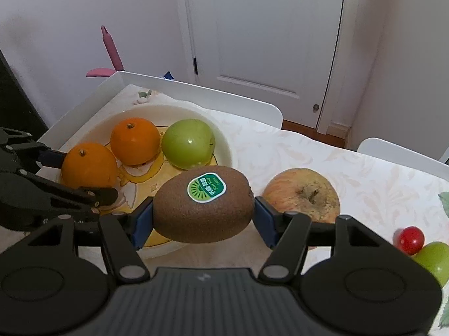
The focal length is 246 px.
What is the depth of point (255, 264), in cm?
19.6
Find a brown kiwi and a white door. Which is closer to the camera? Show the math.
Brown kiwi: pixel (203, 209), depth ≈ 11.6 cm
White door: pixel (265, 24), depth ≈ 103.1 cm
Depths: 11.6 < 103.1
Closer: brown kiwi
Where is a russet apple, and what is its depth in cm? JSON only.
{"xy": [302, 196], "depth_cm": 17.3}
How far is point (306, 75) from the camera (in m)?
1.118
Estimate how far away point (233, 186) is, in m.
0.125
